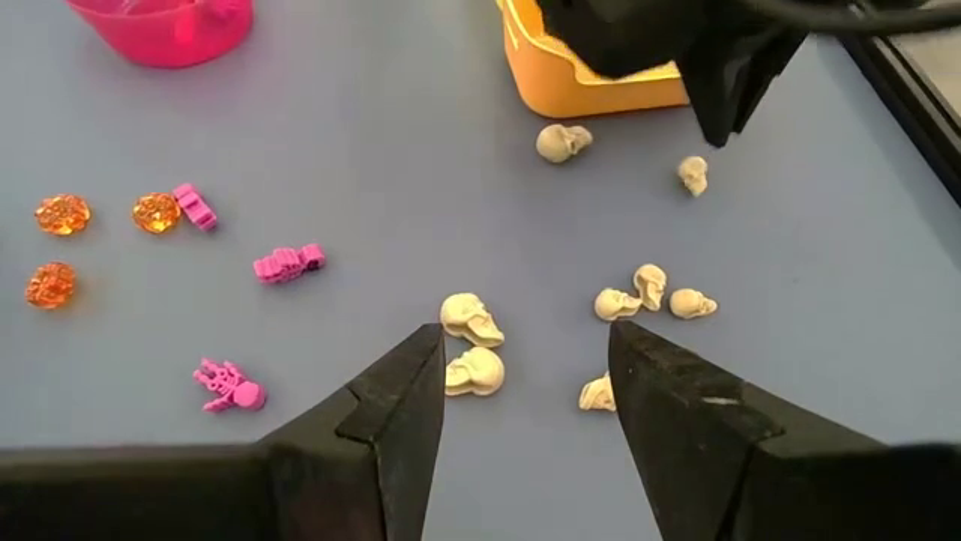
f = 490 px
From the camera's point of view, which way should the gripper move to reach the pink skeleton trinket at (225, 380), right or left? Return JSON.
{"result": "left"}
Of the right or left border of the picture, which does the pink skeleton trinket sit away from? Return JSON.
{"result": "right"}
